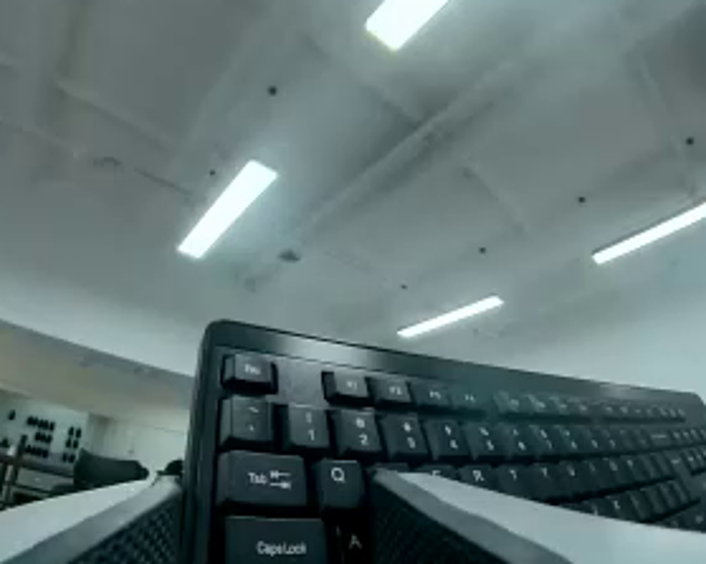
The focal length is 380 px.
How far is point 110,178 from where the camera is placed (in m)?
2.945

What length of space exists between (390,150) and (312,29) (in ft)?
3.980

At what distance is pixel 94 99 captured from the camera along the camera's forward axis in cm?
266.1

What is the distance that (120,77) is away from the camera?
8.345 feet

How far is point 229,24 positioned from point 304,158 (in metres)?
1.345

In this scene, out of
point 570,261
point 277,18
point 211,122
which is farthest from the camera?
point 570,261

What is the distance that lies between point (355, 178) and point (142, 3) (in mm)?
2260

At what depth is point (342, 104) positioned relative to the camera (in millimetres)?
2880

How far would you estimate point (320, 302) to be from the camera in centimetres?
448.5

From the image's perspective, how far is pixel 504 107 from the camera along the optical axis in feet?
9.058

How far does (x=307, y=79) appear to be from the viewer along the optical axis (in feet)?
8.781

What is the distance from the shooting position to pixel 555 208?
3.637 m

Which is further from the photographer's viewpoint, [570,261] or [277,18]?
[570,261]

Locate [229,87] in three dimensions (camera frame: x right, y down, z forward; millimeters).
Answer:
(-914, -1544, 2707)

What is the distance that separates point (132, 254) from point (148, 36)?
7.053 ft

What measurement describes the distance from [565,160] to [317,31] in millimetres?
2257

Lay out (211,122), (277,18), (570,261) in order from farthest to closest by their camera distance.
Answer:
(570,261), (211,122), (277,18)

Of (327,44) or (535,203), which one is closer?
(327,44)

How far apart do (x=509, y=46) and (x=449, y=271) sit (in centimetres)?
272.3

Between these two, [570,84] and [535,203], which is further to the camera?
[535,203]

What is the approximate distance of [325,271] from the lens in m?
4.443

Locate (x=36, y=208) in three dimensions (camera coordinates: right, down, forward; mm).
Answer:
(-3004, -749, 2874)

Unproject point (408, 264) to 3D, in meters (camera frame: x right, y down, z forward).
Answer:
(0.656, -0.208, 4.591)
